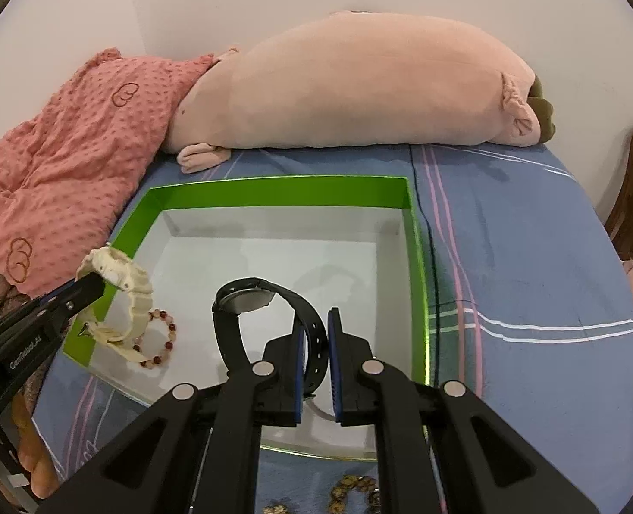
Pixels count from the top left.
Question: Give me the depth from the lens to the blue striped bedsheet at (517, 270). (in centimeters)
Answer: 22.0

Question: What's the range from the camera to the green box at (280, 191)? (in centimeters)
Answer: 23.8

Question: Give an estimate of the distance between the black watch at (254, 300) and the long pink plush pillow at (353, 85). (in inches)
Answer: 11.6

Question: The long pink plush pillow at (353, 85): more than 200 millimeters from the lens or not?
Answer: yes

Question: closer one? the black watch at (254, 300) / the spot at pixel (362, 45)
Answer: black watch at (254, 300)

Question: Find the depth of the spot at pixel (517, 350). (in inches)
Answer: 6.8

